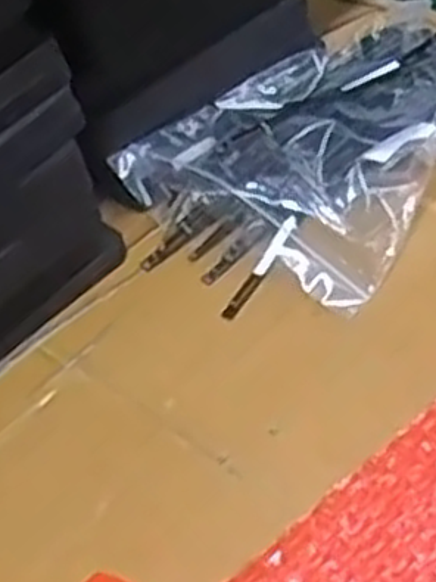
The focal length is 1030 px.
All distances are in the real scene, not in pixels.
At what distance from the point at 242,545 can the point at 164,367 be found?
0.100 m

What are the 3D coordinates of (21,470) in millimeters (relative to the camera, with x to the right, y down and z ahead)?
(-80, 73, 441)

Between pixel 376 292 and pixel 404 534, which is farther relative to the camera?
pixel 376 292

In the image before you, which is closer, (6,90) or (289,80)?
(6,90)

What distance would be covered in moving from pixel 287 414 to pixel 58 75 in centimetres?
17.6

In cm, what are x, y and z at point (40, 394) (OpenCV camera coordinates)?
(-7.7, 4.5, 46.6)

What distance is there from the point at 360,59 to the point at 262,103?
72mm

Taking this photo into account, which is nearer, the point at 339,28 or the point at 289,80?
the point at 289,80

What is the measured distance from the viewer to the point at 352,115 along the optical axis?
0.531 meters

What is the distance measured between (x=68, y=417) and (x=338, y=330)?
122 millimetres

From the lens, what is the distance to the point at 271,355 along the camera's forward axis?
1.495ft

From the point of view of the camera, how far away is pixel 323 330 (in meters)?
0.459

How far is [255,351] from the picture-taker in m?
0.460

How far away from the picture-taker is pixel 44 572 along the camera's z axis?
0.405 meters

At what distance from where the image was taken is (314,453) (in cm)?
41.7

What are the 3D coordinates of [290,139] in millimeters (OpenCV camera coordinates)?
(36, -76, 510)

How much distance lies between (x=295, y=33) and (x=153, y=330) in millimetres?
197

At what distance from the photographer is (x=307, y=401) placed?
1.426 ft

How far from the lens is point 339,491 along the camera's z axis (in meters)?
0.402

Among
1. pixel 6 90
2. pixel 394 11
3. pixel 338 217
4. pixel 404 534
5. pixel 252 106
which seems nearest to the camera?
pixel 404 534

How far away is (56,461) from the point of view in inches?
17.34

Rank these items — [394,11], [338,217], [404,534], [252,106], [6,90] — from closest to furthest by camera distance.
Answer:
[404,534]
[6,90]
[338,217]
[252,106]
[394,11]
